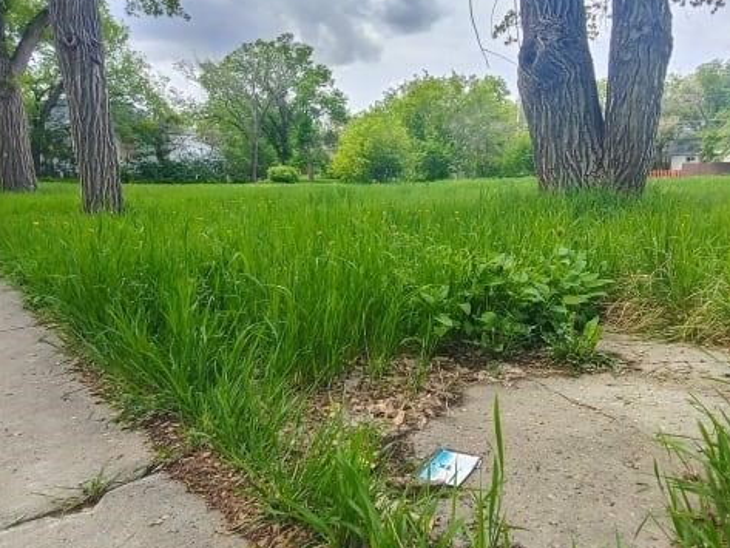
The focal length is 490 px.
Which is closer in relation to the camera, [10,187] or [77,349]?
[77,349]

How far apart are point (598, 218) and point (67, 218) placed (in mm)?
3867

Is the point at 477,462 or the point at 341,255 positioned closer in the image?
the point at 477,462

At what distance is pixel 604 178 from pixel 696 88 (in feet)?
181

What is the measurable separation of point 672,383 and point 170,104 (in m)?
41.4

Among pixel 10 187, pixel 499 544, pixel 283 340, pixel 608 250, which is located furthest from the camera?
pixel 10 187

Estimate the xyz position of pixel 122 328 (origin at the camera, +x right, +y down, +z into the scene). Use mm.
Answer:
(-752, 171, 1620)

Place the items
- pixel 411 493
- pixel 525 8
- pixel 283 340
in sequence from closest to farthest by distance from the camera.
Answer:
pixel 411 493, pixel 283 340, pixel 525 8

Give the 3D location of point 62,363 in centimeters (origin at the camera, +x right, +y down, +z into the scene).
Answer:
(-108, 33, 189)

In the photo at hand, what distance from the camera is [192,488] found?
1.09 metres

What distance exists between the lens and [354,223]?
8.89 ft

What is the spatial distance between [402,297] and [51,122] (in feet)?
109

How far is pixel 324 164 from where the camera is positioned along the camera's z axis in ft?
125

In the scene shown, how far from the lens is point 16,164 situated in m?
10.2

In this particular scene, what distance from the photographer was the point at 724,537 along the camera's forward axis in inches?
26.1

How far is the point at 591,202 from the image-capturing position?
3.24 meters

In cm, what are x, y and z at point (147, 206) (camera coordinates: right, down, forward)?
(-226, -71, 542)

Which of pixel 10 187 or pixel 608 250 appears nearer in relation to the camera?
pixel 608 250

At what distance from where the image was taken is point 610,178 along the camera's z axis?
393cm

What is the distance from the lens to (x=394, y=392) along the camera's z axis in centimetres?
143

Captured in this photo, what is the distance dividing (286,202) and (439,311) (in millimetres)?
4065

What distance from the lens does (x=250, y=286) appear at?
5.97 feet

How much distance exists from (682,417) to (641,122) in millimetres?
3483
